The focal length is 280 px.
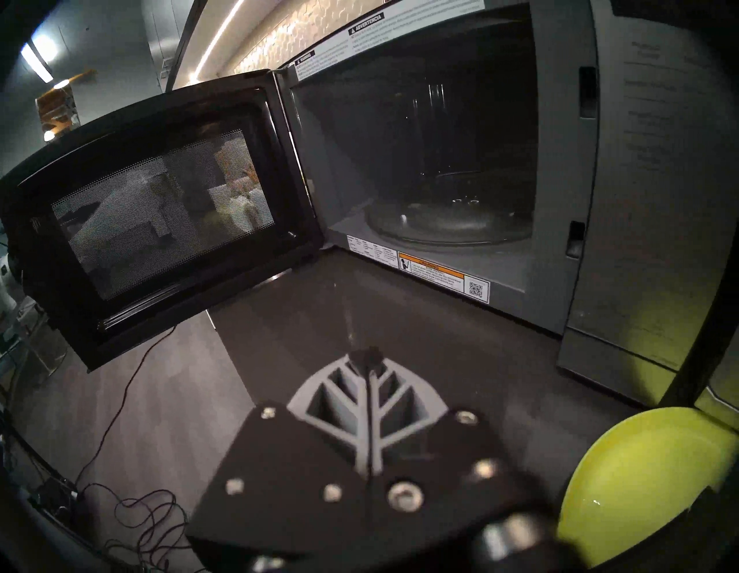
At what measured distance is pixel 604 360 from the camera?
17.7 cm

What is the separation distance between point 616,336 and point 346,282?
32.4 cm

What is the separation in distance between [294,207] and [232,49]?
1272 mm

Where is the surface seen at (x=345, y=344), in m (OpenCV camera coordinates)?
(-0.022, 0.071, 0.310)

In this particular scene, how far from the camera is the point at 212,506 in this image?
0.152 ft

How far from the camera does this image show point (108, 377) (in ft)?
5.47

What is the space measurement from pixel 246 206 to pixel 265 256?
8.2cm

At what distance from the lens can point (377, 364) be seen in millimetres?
107

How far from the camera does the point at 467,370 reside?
9.74 inches

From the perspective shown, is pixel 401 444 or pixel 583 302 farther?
pixel 583 302

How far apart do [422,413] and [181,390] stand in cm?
184.5

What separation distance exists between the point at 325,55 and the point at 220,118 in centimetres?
16.7

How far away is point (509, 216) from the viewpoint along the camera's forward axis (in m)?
0.36

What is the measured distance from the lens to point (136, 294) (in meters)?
0.36

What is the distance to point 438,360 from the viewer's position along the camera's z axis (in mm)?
265

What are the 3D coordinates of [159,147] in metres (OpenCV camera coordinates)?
(-0.267, -0.171, 0.322)

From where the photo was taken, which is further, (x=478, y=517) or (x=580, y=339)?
(x=580, y=339)

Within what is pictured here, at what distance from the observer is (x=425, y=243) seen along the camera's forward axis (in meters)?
0.35

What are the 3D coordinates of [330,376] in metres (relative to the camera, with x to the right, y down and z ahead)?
(-0.012, 0.035, 0.099)

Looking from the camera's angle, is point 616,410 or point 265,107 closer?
point 616,410

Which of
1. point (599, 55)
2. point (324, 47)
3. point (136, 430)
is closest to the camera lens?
point (599, 55)

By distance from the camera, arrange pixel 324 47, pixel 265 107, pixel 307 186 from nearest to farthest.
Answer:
pixel 324 47
pixel 265 107
pixel 307 186

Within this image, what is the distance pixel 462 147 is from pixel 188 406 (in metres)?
1.68
